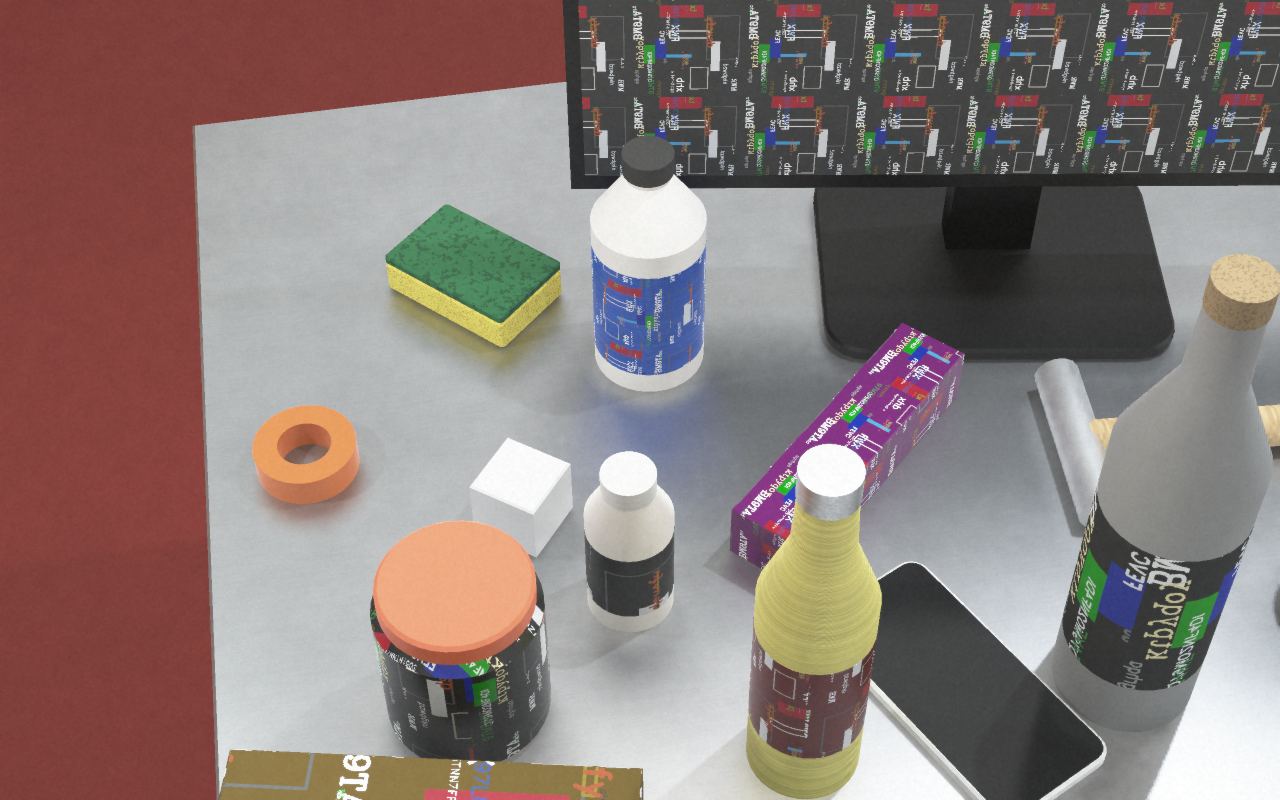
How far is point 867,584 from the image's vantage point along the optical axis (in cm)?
90.4

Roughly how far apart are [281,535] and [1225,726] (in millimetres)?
536

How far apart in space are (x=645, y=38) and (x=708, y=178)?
0.115m

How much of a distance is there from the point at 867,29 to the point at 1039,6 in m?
0.098

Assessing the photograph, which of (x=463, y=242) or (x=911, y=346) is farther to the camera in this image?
(x=463, y=242)

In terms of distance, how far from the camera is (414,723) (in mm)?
995

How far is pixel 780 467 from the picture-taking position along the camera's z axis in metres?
1.105

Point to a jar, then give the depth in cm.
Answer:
(461,642), 94.2 cm

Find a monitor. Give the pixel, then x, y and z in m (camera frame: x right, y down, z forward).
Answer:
[954,127], at (0.190, -0.165, 1.175)

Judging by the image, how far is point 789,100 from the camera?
3.806 ft

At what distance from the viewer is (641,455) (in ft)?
3.350

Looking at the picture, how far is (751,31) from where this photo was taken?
1.122m

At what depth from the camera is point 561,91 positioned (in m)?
1.391

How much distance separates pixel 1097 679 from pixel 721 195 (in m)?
0.455

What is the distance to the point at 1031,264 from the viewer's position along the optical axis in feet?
4.119

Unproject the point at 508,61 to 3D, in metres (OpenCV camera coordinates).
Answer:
(-0.161, -0.415, 2.384)

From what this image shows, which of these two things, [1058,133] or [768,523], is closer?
[768,523]

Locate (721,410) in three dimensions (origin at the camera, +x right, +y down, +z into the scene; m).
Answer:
(0.050, 0.006, 1.187)
